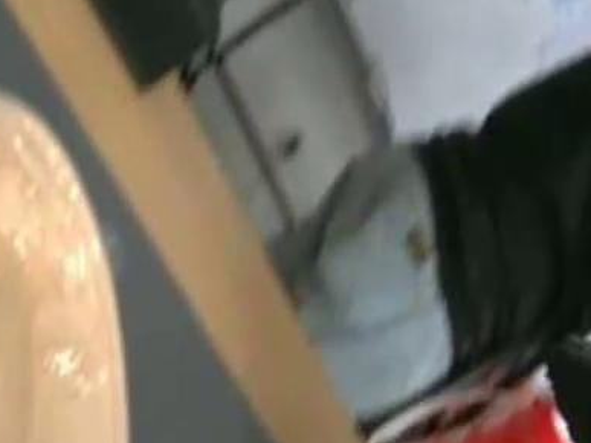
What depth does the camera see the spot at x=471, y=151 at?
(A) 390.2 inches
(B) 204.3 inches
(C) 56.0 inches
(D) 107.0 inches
C

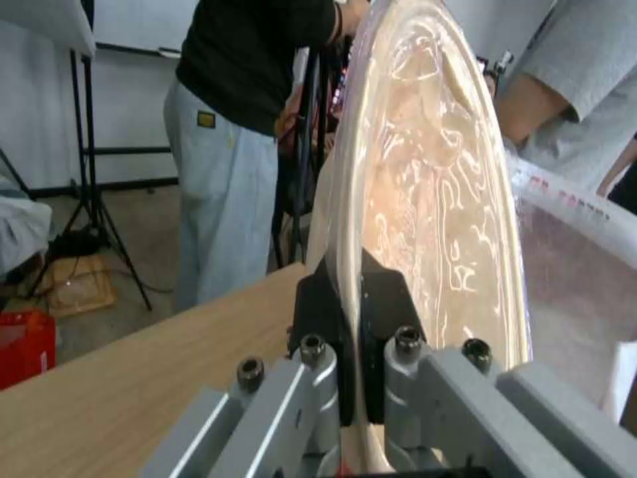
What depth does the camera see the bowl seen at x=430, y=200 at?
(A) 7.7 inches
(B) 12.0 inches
A

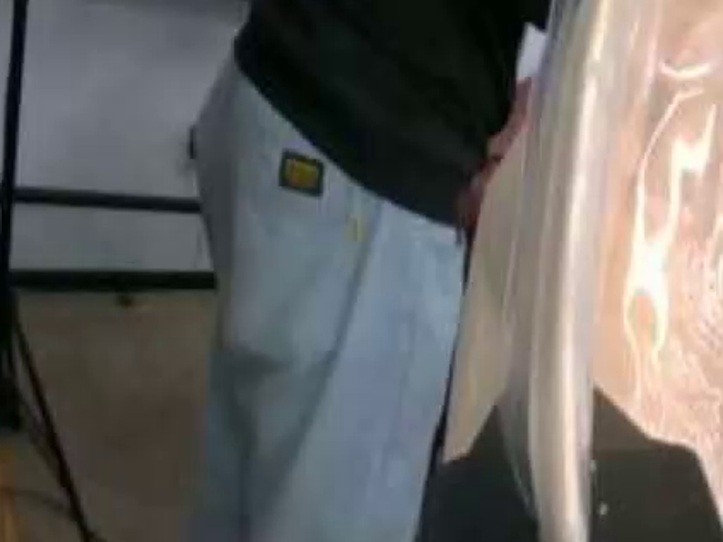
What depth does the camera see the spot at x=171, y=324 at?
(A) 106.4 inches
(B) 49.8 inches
A

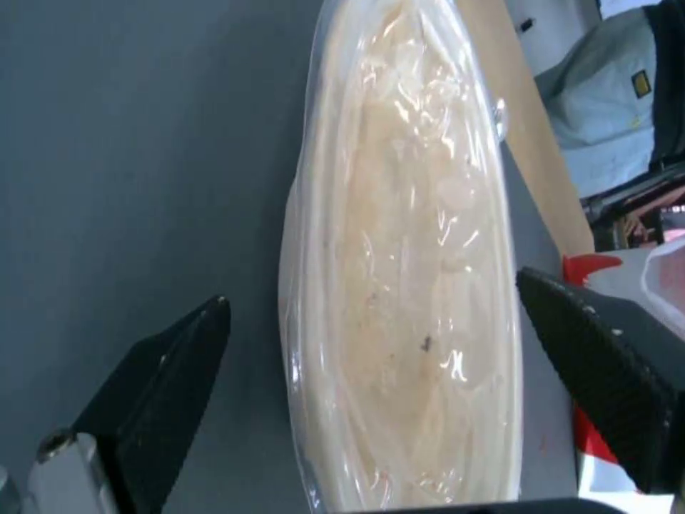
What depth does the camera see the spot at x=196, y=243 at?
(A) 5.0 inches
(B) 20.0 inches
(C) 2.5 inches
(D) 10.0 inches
A

